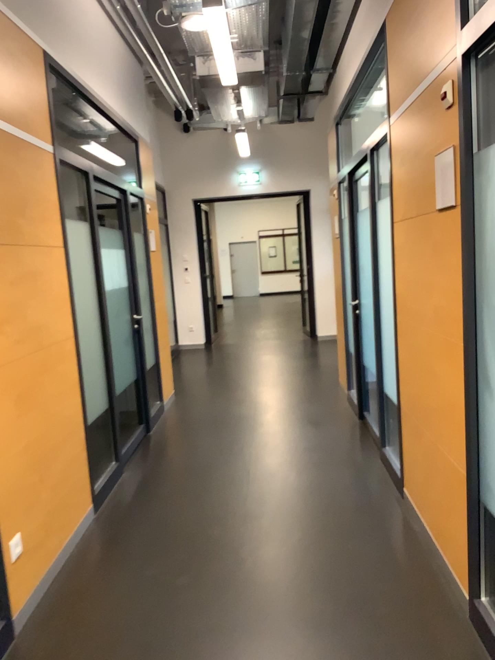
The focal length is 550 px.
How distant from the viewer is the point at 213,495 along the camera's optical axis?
341 cm

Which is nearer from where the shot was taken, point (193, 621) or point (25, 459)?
point (193, 621)

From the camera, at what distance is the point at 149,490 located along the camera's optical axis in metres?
3.56

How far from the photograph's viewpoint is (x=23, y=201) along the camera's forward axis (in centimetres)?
252

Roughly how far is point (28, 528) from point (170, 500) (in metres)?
1.09

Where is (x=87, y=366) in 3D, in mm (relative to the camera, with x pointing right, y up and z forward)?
(-1011, -239, 3484)

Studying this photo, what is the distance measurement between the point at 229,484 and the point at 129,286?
1.93m

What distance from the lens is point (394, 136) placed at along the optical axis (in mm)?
2693

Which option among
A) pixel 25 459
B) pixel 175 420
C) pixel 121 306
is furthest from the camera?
pixel 175 420

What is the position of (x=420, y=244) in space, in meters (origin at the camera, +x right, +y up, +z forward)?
(0.76, 0.37, 2.45)

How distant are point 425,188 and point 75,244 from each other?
2.04m

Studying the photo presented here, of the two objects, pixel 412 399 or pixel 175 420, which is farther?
pixel 175 420

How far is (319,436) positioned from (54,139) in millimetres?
2835

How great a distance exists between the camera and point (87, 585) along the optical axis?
100 inches

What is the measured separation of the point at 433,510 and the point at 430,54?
190cm

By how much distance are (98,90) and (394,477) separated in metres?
3.27

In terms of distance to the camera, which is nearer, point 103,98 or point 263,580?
point 263,580

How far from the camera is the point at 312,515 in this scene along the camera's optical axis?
3.06 m

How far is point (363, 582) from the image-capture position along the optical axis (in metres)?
2.42

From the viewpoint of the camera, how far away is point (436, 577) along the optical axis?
2404mm

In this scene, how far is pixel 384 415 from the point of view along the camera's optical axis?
13.3ft

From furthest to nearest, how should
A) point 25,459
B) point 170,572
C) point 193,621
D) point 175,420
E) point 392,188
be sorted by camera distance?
point 175,420
point 392,188
point 170,572
point 25,459
point 193,621

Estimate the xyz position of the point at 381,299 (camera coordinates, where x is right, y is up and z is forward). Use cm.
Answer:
(84, 18, 348)
